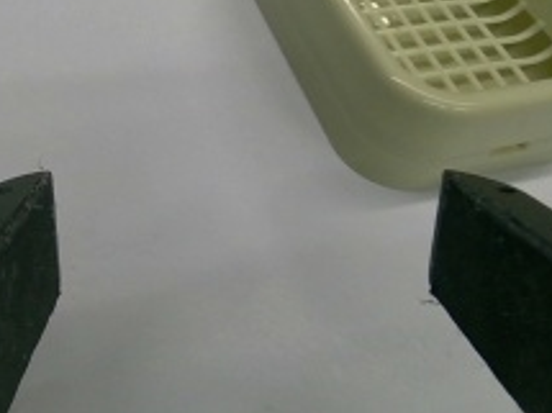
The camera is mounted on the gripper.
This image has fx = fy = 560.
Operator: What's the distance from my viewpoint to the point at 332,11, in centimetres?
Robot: Approx. 15.7 cm.
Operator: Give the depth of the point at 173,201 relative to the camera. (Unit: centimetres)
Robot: Approx. 14.5 cm.
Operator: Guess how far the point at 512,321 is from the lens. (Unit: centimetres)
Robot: Approx. 8.6 cm.
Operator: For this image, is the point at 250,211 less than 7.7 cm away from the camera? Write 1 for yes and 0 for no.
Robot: 0
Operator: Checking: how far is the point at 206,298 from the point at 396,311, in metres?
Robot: Approx. 0.047 m.
